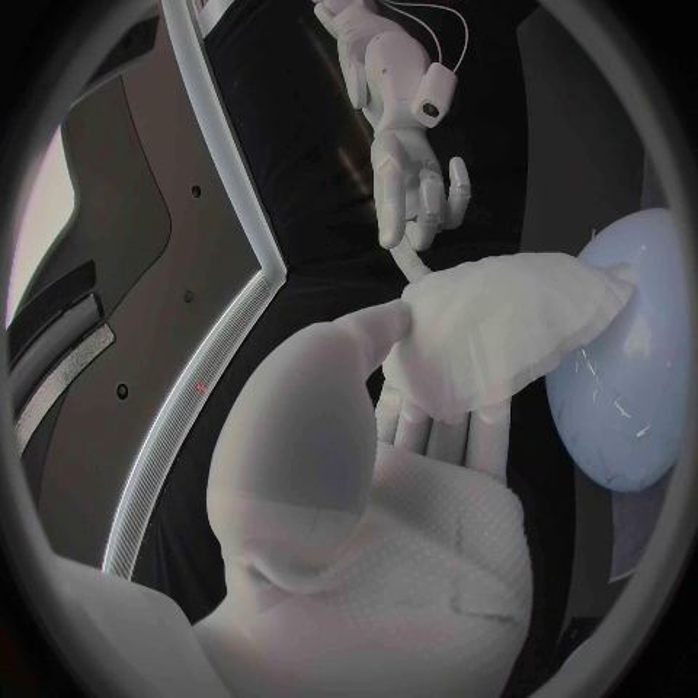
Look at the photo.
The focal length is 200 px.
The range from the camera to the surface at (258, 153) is 1.026 m.
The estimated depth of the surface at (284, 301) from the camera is 1.313 m.
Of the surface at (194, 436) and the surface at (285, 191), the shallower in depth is the surface at (194, 436).
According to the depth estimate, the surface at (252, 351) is 1.166 m from the camera.
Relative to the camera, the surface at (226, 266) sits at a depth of 1.145 m.
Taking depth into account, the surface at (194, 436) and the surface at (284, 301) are 0.938 m apart.
